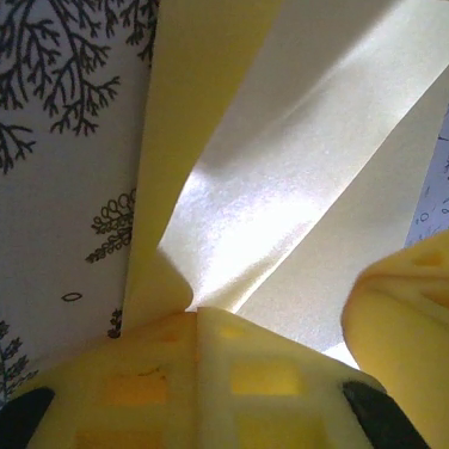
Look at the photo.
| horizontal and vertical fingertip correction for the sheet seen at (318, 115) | right 2.4 cm, up 3.9 cm |
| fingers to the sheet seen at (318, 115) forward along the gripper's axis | 2.1 cm |
